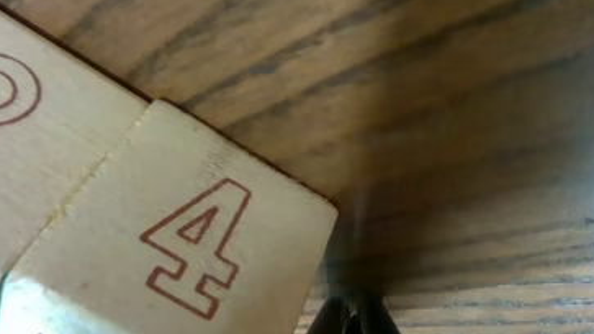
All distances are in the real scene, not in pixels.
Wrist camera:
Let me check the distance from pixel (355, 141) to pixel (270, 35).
1.7 centimeters
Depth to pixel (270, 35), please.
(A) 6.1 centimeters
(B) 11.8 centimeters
(A)
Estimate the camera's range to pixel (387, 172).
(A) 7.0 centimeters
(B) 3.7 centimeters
(A)
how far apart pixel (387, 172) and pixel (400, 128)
0.8 centimeters
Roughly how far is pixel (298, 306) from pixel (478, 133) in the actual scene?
3.1 centimeters
